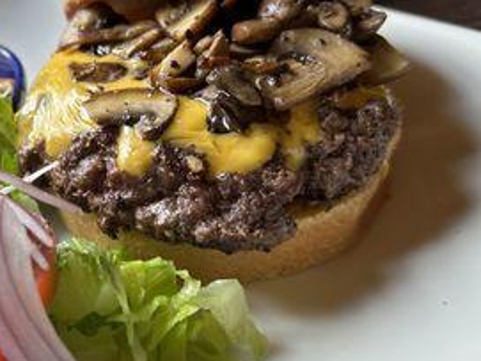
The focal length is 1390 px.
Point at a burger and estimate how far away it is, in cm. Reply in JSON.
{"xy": [217, 98], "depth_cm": 43.1}
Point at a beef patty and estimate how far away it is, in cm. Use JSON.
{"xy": [224, 192], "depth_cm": 42.3}
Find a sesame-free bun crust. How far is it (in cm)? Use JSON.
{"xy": [272, 262], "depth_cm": 43.9}
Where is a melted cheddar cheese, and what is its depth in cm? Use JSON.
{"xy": [185, 125], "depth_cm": 43.3}
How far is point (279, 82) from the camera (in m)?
0.44
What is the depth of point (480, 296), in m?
0.40
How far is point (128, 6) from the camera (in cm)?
50.3
